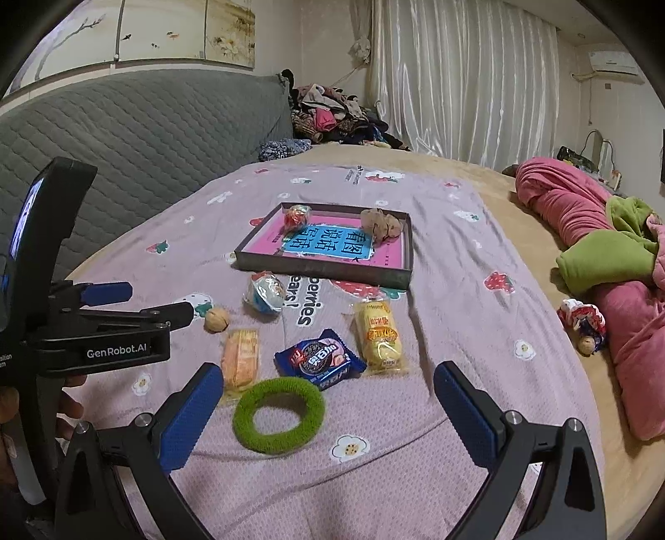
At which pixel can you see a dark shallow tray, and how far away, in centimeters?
[320, 272], 41.2 centimeters

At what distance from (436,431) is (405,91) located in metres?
2.752

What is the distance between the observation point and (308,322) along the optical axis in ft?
1.076

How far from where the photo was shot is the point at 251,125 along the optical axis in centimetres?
115.6

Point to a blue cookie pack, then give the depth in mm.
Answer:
(320, 359), 252 mm

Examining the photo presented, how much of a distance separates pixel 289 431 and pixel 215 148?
46.00 inches

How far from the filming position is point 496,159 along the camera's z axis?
2.082 meters

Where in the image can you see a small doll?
[582, 320]

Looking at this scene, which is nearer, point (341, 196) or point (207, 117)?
point (341, 196)

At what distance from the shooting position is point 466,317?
322 mm

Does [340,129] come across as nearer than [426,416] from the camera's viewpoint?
No

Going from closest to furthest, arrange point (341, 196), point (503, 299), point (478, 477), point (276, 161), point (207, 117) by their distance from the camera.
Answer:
point (478, 477)
point (503, 299)
point (341, 196)
point (207, 117)
point (276, 161)

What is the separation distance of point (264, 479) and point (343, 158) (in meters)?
1.325

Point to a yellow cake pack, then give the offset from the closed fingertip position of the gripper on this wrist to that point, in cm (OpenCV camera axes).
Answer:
(377, 334), offset (5.1, 1.2, 14.5)

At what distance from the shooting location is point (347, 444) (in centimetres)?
20.2

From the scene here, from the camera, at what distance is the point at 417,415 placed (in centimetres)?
22.3

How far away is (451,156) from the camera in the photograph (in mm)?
2175

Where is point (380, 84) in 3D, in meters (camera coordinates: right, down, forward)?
(0.507, -2.073, 1.904)

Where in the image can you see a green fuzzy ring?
[278, 414]

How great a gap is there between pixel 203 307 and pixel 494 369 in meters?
0.402

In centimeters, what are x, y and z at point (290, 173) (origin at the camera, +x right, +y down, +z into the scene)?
(-14.6, -43.1, 86.7)

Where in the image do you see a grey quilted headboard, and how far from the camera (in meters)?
[145,137], 0.582 meters

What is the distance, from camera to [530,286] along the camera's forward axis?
0.383 m
